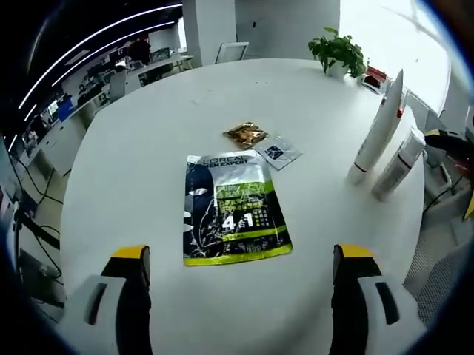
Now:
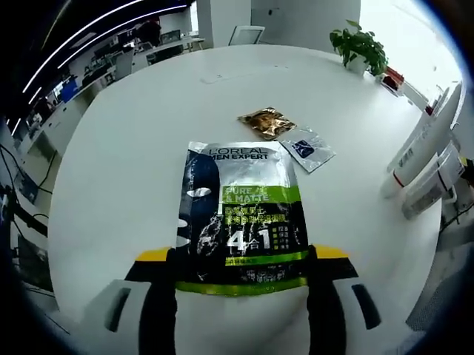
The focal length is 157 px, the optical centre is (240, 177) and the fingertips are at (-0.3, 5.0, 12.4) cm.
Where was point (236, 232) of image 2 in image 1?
[228, 217]
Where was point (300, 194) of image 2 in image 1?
[273, 186]
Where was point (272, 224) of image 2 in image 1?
[253, 209]
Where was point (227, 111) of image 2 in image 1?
[214, 126]
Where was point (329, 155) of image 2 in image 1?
[296, 155]
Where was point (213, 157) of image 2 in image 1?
[207, 166]
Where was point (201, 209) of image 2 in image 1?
[200, 204]
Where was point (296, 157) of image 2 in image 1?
[268, 159]
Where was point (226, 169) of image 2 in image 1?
[217, 174]
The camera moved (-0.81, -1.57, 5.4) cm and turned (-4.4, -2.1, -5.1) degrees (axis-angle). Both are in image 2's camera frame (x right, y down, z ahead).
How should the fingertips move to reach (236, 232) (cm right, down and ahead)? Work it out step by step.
Match in image 1: (228, 217)
Lens distortion: small
Corrected for the turn = (228, 217) rotated by (4.4, 2.1, 5.1) degrees = (231, 203)
Parallax in y = 203 - 232 = -29 px
Pixels from centre = 203 - 177 = 26 px
Depth = (focal length * move down - pixels from centre * move ahead) / parallax = (157 * (-1.57) - 26 * 5.4) / (-29) = (-246.49 - 140.4) / (-29) = -386.89 / (-29) = 13.3 cm
Right of the camera ~ -0.4 cm
Down from the camera ~ 4.9 cm
From the fingertips = (right, down, depth) - fingertips = (-0.4, 4.9, 13.3) - (-0.3, 5.0, 12.4) = (-0.1, -0.1, 0.9) cm
Between the fingers? maybe
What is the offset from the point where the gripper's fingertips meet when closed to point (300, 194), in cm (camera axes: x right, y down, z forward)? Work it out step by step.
Match in image 1: (273, 186)
Lens distortion: too large to triangulate
Estimated depth ~ 15.0 cm
Right of the camera ~ 6.0 cm
Down from the camera ~ 1.7 cm
From the fingertips = (right, down, depth) - fingertips = (6.0, 1.7, 15.0) - (-0.3, 5.0, 12.4) = (6.3, -3.3, 2.6) cm
Between the fingers? no
